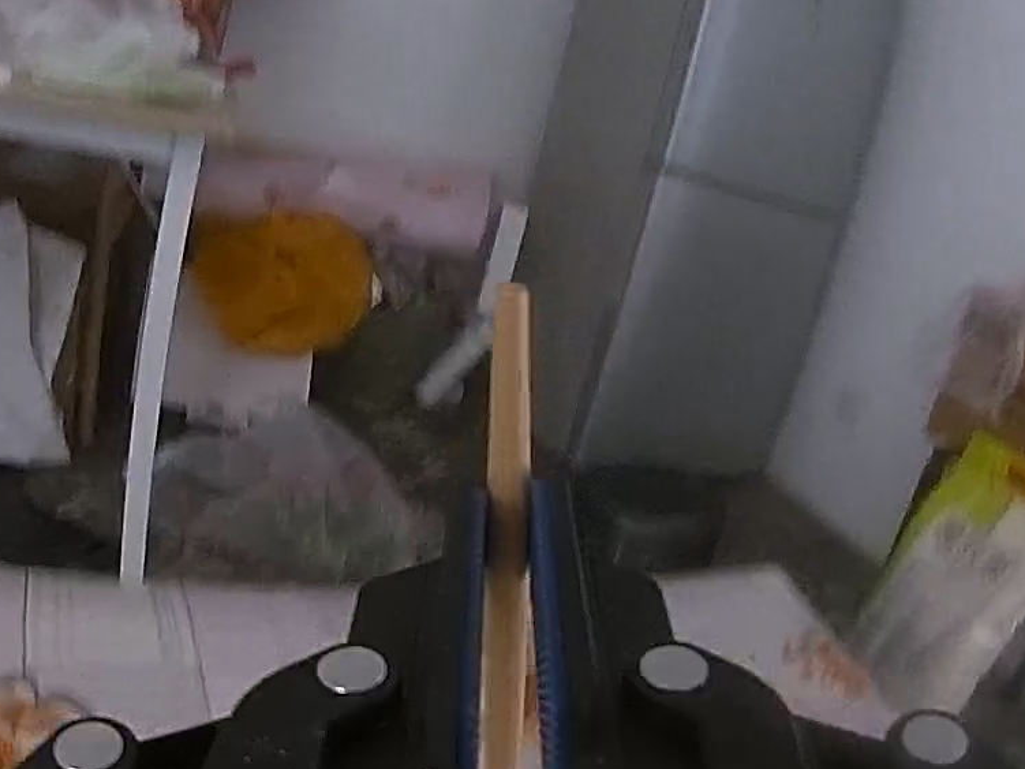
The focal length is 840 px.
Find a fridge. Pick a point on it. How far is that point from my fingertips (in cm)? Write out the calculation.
Where the fingertips would meet: at (493, 526), depth ≈ 13.1 cm
Fridge: at (726, 153), depth ≈ 179.9 cm
Forward = object depth − fingertip depth = 179.9 − 13.1 = 166.8 cm
Right of the fingertips ≈ 51.6 cm
Down from the fingertips ≈ -37.6 cm
Straight-line distance = √(forward² + right² + down²) = √(166.8² + 51.6² + (-37.6)²) = 178.6 cm
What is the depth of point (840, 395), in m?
2.02
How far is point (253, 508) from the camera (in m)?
1.25
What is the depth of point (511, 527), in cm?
12.3
